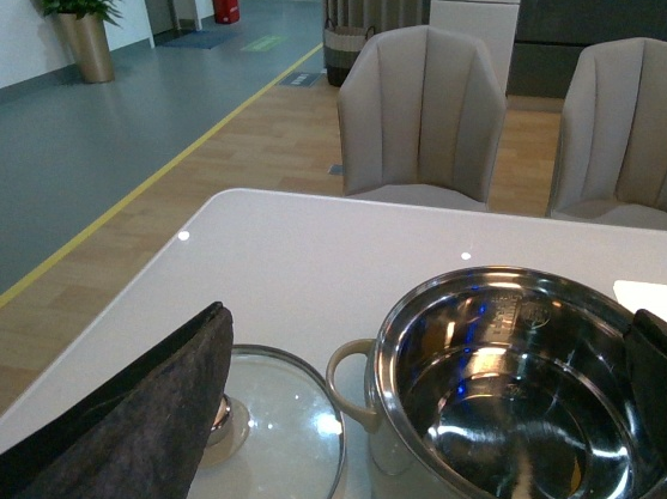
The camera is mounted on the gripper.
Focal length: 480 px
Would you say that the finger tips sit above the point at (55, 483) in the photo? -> Yes.
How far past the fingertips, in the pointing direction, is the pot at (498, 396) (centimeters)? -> I'd say 22.4 cm.
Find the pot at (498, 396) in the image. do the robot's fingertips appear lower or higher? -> The robot's fingertips are higher in the image.
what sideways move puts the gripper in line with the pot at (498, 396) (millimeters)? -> Close to 100 mm right.
